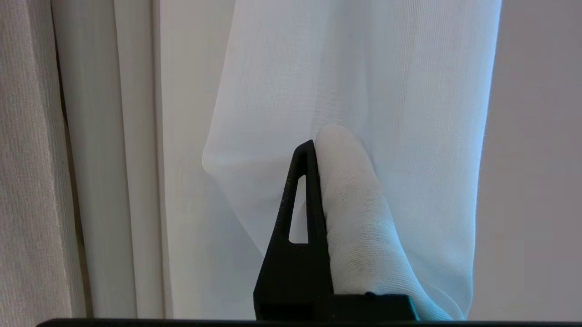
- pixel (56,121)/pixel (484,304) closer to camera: pixel (56,121)
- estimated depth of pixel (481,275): 21.5 centimetres
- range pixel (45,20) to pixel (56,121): 5.9 centimetres
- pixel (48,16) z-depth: 17.2 centimetres
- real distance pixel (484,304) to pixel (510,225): 6.6 centimetres
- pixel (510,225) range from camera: 20.0 centimetres
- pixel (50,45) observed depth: 17.4 centimetres
